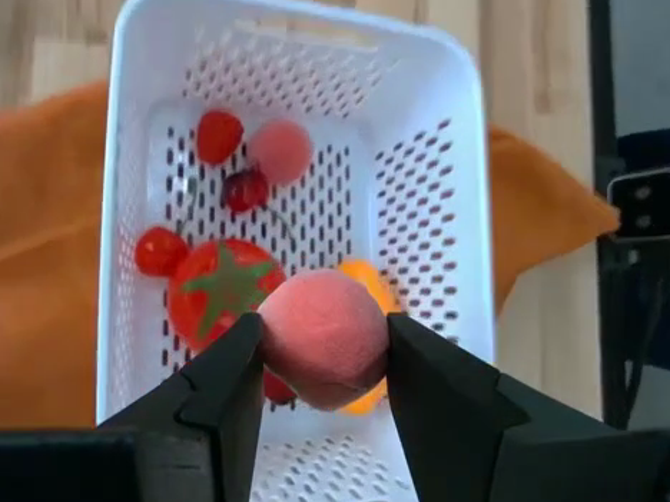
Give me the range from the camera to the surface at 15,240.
7.9 inches
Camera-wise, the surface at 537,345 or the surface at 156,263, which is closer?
the surface at 156,263
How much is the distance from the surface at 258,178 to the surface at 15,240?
4.7 inches
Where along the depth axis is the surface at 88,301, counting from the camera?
8.2 inches
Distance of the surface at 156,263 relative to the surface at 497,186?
7.9 inches
